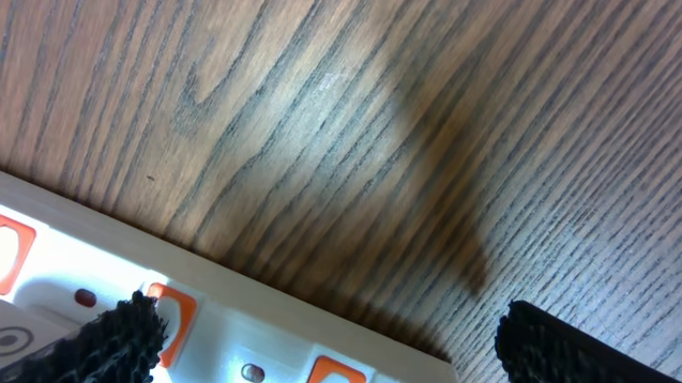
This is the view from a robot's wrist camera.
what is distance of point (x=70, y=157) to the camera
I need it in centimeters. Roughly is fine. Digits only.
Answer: 12
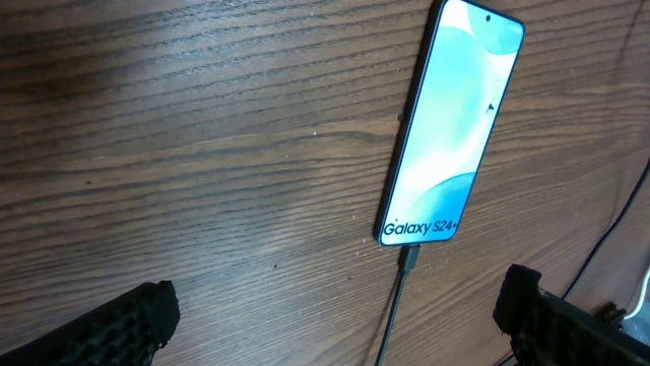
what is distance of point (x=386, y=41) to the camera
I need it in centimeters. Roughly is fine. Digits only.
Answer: 18
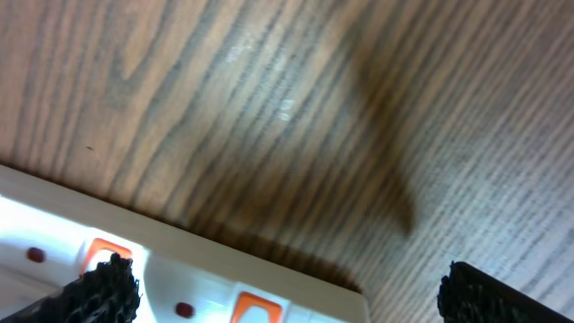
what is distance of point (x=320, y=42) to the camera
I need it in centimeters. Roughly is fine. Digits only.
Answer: 10
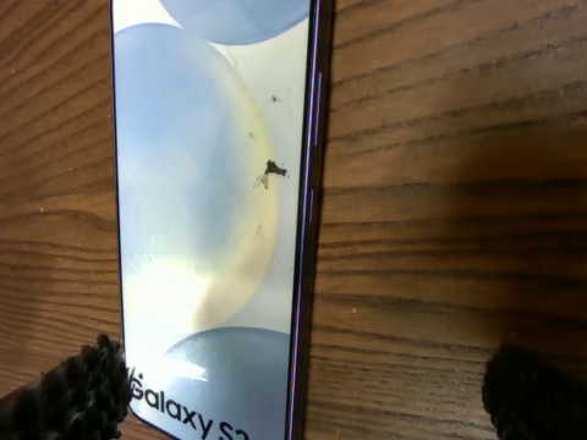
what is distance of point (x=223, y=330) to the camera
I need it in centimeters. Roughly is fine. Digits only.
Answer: 13
